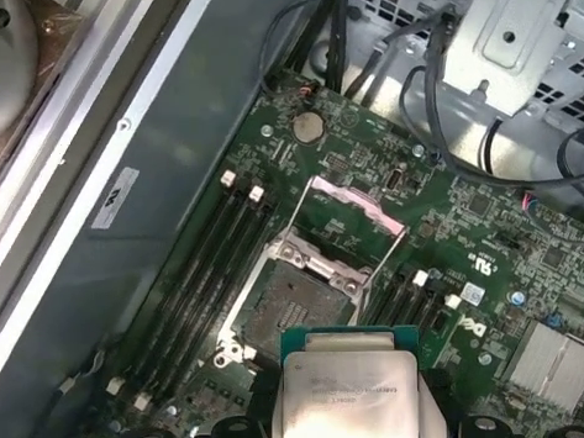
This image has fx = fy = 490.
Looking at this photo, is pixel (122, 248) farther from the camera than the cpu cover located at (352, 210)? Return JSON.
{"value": false}
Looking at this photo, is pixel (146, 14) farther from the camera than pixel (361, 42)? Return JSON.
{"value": false}
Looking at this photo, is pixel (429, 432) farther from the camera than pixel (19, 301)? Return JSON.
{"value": false}
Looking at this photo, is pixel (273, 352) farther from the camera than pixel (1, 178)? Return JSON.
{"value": false}
